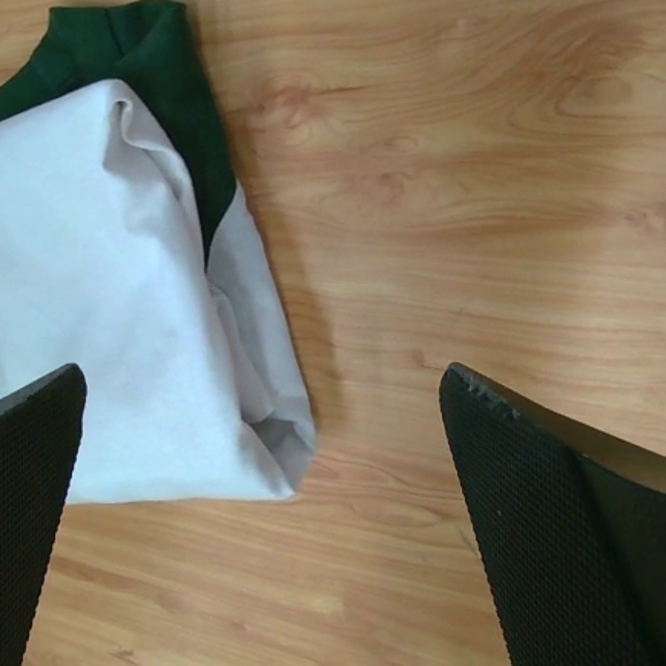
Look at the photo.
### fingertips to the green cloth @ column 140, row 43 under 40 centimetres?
Yes.

